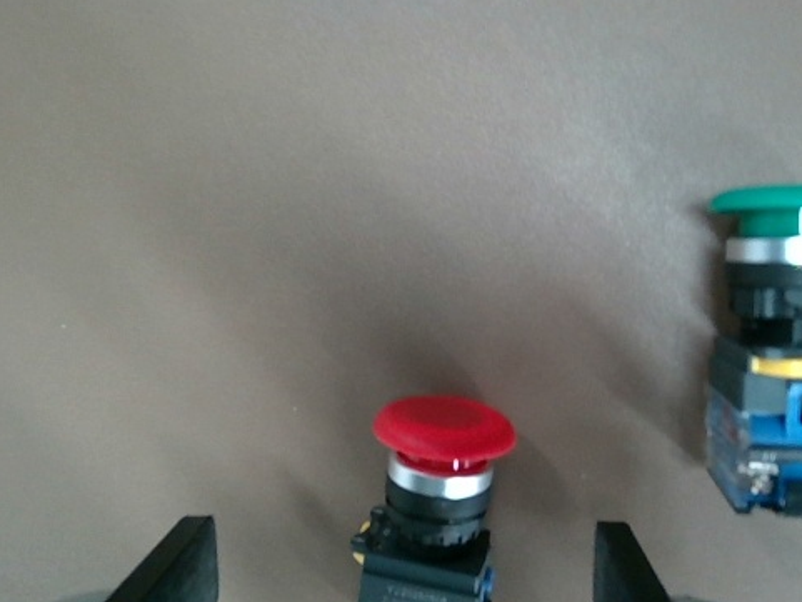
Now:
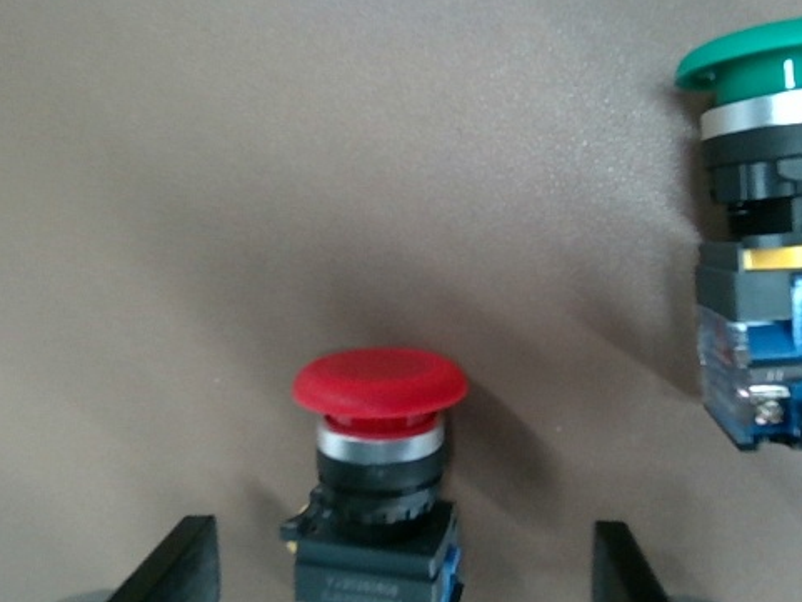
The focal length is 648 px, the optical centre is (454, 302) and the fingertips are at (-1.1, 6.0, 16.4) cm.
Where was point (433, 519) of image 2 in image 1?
[477, 544]
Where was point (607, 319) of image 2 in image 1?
[632, 389]
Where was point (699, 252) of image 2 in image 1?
[714, 344]
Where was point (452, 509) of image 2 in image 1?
[490, 535]
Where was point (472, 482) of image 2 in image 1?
[506, 514]
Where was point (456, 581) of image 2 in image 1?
[487, 596]
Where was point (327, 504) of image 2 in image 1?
[389, 524]
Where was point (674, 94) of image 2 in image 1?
[704, 213]
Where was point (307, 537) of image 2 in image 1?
[373, 551]
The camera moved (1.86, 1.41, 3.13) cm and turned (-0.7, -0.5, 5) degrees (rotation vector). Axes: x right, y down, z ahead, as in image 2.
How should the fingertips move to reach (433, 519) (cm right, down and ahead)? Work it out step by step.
In image 1: (477, 544)
Lens distortion: small
With the camera's turn undone = (477, 544) rotated by (0.7, 0.5, -5) degrees = (503, 532)
Disparity in x = 503 − 433 = 70 px
Pixels from centre = 503 − 454 = 49 px
Depth = (focal length × move right − pixels from centre × move ahead) ÷ disparity = (648 × 1.86 − 49 × 3.13) ÷ 70 = (1205.28 − 153.37) ÷ 70 = 1051.91 ÷ 70 = 15.0 cm
Right of the camera = (x − centre x) × depth ÷ focal length = (433 − 454) × 15.0 ÷ 648 = -0.5 cm
Down from the camera = (y − centre y) × depth ÷ focal length = (519 − 302) × 15.0 ÷ 648 = 5.0 cm
Offset = (right, down, depth) − fingertips = (-0.5, 5.0, 15.0) − (-1.1, 6.0, 16.4) = (0.6, -1.0, -1.4) cm
Would the fingertips close on that exact spot? maybe
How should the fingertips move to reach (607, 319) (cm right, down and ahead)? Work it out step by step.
In image 1: (632, 389)
Lens distortion: small
With the camera's turn undone = (632, 389) rotated by (0.7, 0.5, -5) degrees = (644, 365)
Disparity in y = 365 − 319 = 46 px
Pixels from centre = 365 − 302 = 63 px
Depth = (focal length × move down − pixels from centre × move ahead) ÷ disparity = (648 × 1.41 − 63 × 3.13) ÷ 46 = (913.68 − 197.19) ÷ 46 = 716.49 ÷ 46 = 15.6 cm
Right of the camera = (x − centre x) × depth ÷ focal length = (607 − 454) × 15.6 ÷ 648 = 3.7 cm
Down from the camera = (y − centre y) × depth ÷ focal length = (319 − 302) × 15.6 ÷ 648 = 0.4 cm
Offset = (right, down, depth) − fingertips = (3.7, 0.4, 15.6) − (-1.1, 6.0, 16.4) = (4.8, -5.6, -0.8) cm
Would the fingertips close on that exact spot? no
